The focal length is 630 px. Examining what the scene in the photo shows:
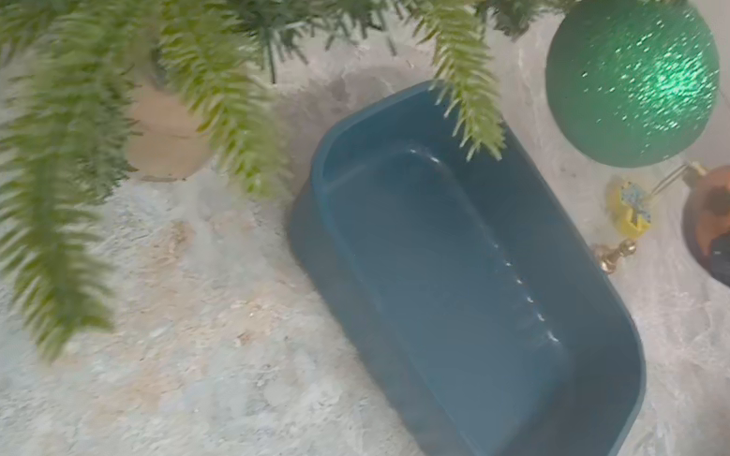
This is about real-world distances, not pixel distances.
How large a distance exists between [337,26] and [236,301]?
19.8 centimetres

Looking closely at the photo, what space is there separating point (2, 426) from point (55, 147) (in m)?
0.200

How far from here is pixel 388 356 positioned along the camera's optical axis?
13.70 inches

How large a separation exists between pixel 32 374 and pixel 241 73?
0.202m

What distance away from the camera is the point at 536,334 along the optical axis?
0.446 m

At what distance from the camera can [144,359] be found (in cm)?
33.7

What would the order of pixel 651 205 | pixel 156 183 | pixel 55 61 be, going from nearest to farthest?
pixel 55 61 < pixel 156 183 < pixel 651 205

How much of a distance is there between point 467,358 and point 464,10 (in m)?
0.272

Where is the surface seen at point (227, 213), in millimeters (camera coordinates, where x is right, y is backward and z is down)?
(-71, -379, -9)

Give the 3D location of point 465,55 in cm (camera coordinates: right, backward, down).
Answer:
(3.0, -18.0, -4.7)

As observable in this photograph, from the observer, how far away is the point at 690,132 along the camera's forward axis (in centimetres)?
17.7

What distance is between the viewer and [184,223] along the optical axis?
0.367 meters

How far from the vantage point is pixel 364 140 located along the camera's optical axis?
40.4 cm

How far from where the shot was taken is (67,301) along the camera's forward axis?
4.93 inches

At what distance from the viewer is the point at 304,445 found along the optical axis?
1.158 ft

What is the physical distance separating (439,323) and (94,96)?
0.292 m

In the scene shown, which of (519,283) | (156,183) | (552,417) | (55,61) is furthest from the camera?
(519,283)

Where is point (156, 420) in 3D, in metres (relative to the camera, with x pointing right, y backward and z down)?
(-0.090, -0.329, 0.082)

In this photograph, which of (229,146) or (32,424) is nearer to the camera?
(229,146)

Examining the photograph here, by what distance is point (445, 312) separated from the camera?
1.375 ft

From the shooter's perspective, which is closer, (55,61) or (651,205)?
(55,61)

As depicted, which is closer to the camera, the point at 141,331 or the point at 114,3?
the point at 114,3

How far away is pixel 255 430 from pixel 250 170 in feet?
0.691
